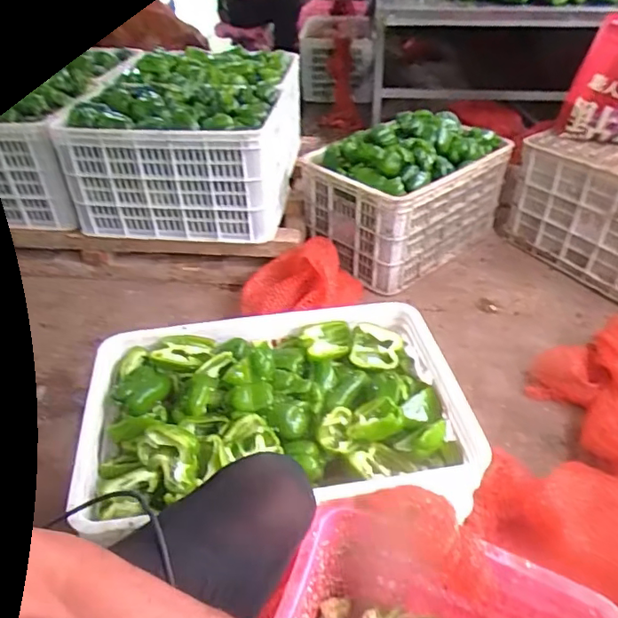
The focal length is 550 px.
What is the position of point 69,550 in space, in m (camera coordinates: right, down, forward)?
(-0.166, 0.168, 0.384)

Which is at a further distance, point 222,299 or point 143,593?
point 222,299

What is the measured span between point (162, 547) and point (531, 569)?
15.80 inches

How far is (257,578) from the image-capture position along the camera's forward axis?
0.45 meters

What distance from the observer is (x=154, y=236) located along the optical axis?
1.33 m

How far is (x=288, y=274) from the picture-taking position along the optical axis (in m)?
1.26

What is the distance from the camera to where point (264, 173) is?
1215 mm

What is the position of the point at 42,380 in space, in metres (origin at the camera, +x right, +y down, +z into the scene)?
(-0.572, 0.153, 1.187)

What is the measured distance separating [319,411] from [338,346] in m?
0.14

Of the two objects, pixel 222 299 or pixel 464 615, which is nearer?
pixel 464 615

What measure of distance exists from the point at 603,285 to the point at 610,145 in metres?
0.36

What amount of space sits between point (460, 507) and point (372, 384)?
203mm

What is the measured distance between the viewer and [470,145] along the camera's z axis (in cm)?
137.1

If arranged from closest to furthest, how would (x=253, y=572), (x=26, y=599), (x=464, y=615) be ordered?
(x=26, y=599) → (x=253, y=572) → (x=464, y=615)

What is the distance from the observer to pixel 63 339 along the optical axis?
1253mm

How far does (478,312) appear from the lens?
4.407 feet

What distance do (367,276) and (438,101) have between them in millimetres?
881

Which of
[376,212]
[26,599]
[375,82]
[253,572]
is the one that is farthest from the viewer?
[375,82]

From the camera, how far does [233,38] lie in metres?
2.17

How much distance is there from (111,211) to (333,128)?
1.12 metres

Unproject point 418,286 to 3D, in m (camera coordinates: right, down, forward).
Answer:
(0.276, -0.057, 1.393)

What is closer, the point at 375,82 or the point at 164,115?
the point at 164,115

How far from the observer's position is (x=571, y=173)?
54.46 inches
